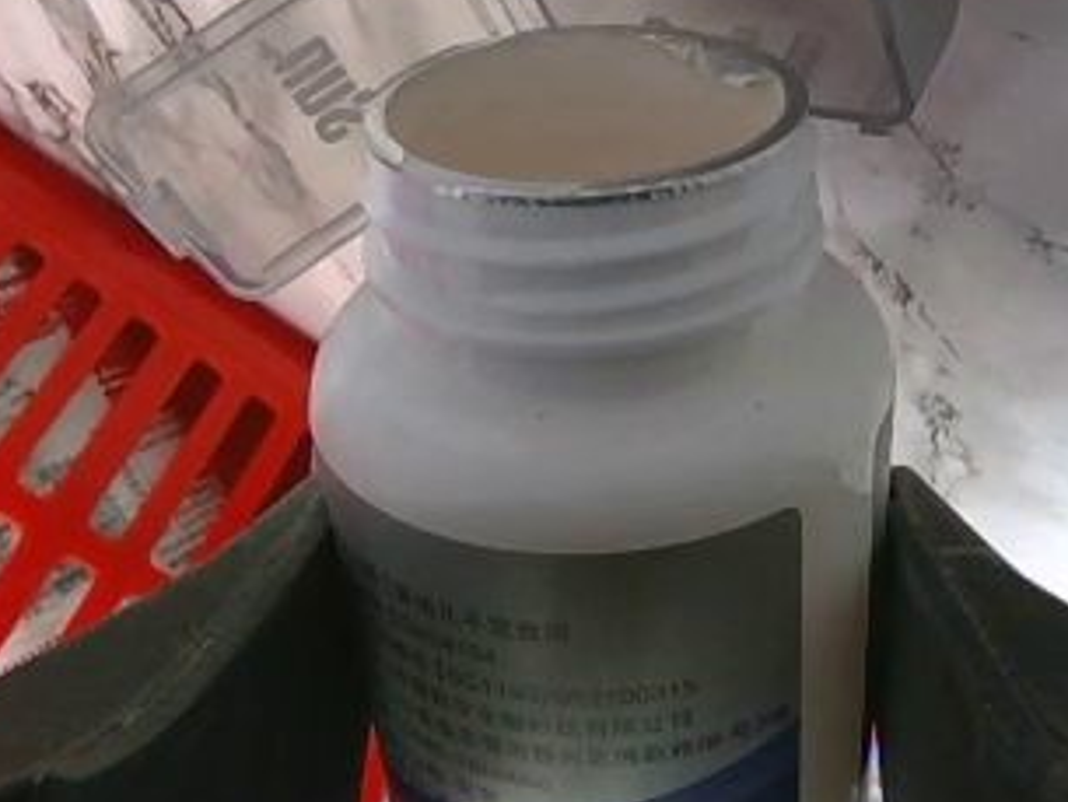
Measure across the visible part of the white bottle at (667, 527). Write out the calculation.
True size ≈ 4.4 cm
Edge pixels: (337, 527), (877, 527)
Size in the image = 877 − 337 = 540 px
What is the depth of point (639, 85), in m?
0.110
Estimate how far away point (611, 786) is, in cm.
11.3
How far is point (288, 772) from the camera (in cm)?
10.8
